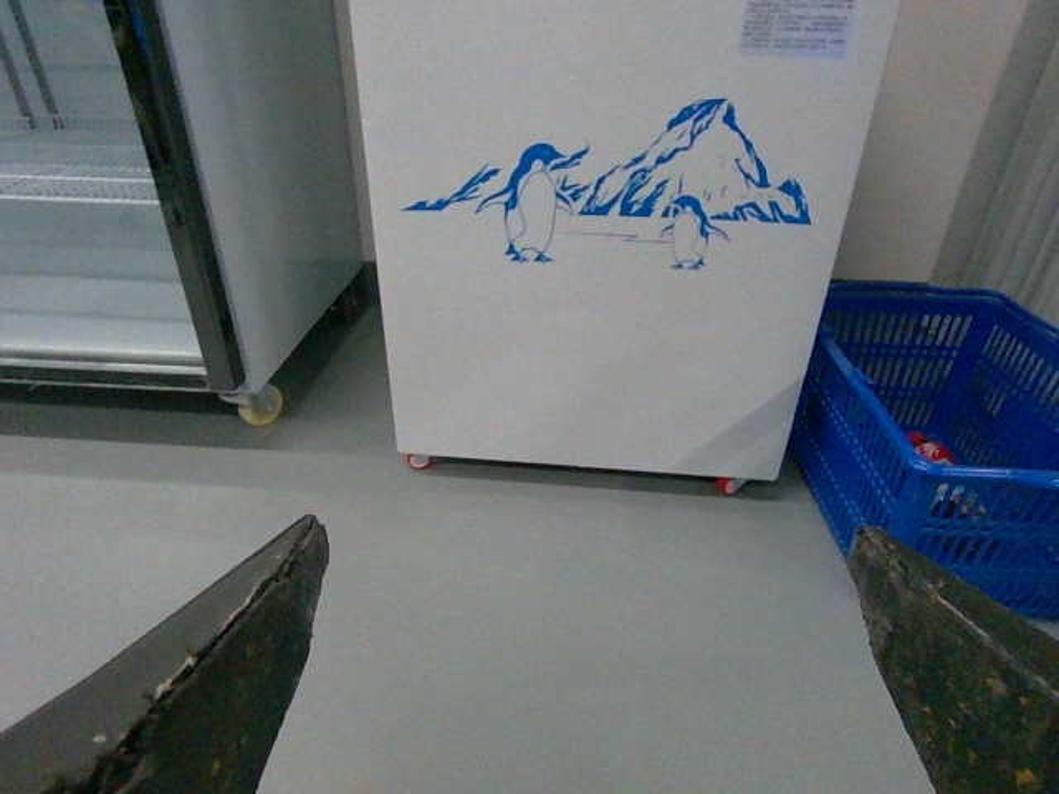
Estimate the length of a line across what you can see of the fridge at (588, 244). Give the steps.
Physical span ≈ 49.4 cm
Opposite edges: (376, 244), (838, 244)
Span in pixels = 838 - 376 = 462 px
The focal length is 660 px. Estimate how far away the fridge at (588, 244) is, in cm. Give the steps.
Distance = focal length · physical span / span in pixels = 660 · 49.4 / 462 = 70.6 cm
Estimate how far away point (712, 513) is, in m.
0.87
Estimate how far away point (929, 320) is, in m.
0.96
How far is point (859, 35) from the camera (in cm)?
57.3
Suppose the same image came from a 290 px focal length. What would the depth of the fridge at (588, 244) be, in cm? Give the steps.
Distance = focal length · physical span / span in pixels = 290 · 49.4 / 462 = 31.0 cm
